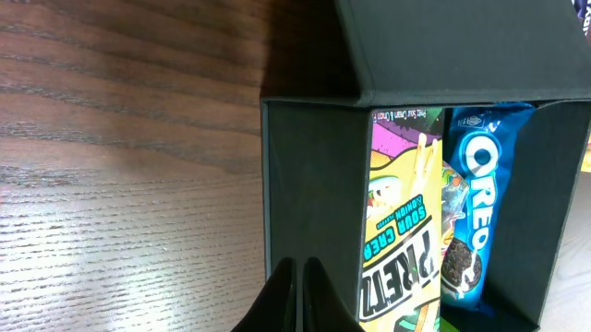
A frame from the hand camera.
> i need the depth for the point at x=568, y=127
0.201 m
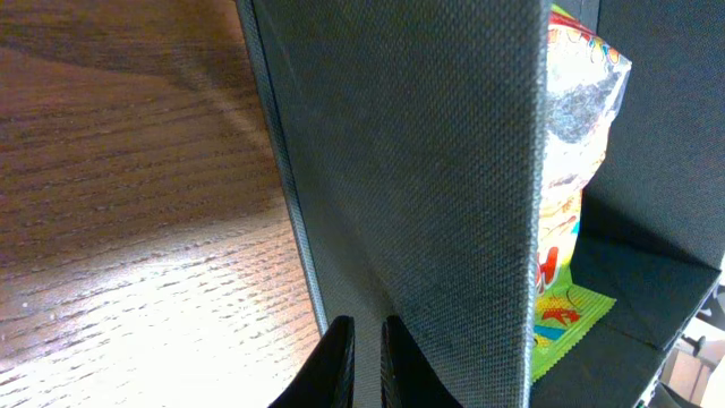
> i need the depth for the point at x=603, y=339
0.167 m
